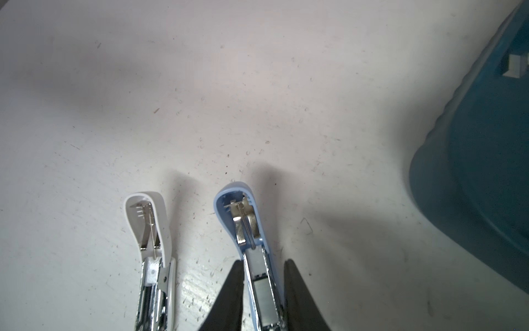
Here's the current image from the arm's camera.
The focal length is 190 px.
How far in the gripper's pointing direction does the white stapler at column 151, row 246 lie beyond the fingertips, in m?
0.046 m

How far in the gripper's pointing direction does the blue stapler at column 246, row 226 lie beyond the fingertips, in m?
0.042 m

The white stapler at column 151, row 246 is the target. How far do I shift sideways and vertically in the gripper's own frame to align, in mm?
90 mm left and 38 mm down

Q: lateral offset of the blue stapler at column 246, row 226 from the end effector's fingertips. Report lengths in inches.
0.5 in left

